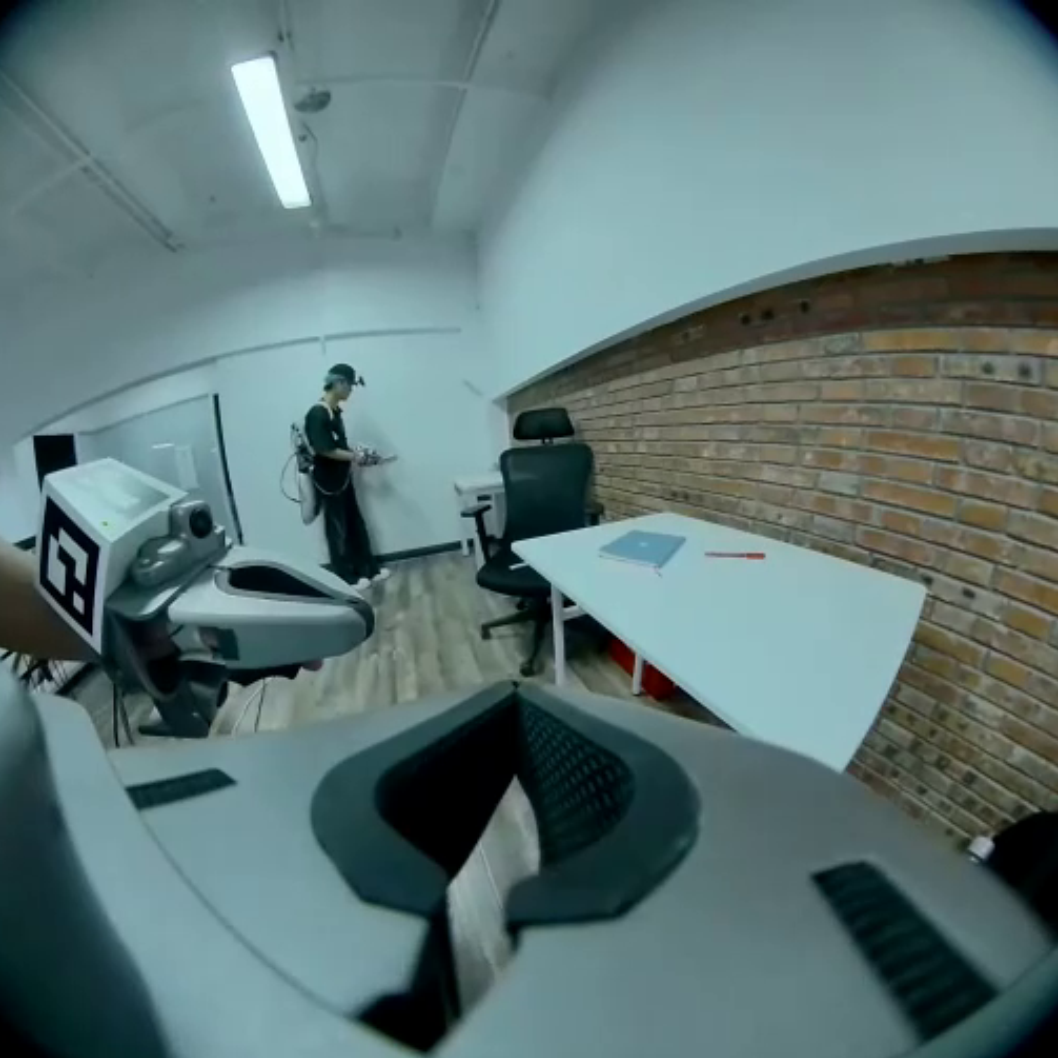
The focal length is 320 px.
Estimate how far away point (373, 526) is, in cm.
282.1
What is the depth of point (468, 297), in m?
2.637
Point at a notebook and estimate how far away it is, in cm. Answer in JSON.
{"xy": [642, 547], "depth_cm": 73.9}
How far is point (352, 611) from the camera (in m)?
0.157
